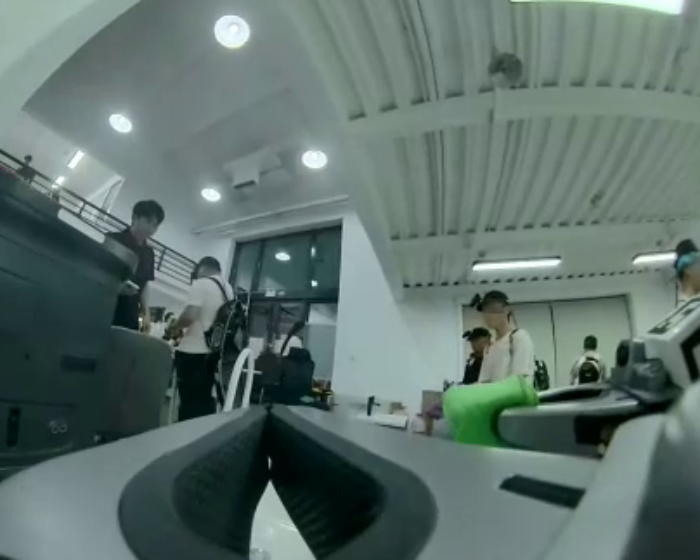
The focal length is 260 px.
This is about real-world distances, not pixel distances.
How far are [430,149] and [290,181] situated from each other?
153.40 inches

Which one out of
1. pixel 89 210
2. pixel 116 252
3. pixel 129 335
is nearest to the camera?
pixel 116 252

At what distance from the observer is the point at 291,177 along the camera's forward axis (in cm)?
524.8

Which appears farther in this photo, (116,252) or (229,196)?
(229,196)

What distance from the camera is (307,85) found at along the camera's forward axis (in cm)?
134.1

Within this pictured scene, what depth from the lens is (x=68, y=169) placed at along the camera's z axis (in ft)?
9.614

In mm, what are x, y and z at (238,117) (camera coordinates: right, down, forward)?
(-1783, -2916, 3851)

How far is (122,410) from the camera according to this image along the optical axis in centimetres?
61.7

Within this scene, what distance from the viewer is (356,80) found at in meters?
1.539

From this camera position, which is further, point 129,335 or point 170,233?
point 170,233

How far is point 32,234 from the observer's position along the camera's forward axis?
0.848ft

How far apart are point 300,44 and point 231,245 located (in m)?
6.059

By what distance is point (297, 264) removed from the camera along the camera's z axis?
6.129m

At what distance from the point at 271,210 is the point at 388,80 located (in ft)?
16.049

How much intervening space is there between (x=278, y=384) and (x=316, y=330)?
248.3cm

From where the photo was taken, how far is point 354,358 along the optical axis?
487.9 centimetres

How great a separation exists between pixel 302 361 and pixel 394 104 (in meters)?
2.975

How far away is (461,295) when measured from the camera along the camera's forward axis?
16.240ft

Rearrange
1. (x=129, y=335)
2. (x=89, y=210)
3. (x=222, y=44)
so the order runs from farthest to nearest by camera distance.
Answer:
(x=89, y=210)
(x=222, y=44)
(x=129, y=335)

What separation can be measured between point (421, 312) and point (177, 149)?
580.8 centimetres

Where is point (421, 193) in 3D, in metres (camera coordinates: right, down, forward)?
(0.747, -0.860, 2.663)

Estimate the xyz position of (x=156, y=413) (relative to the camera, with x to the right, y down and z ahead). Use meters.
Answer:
(-0.695, 0.524, 0.735)

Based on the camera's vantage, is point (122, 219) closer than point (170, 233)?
Yes
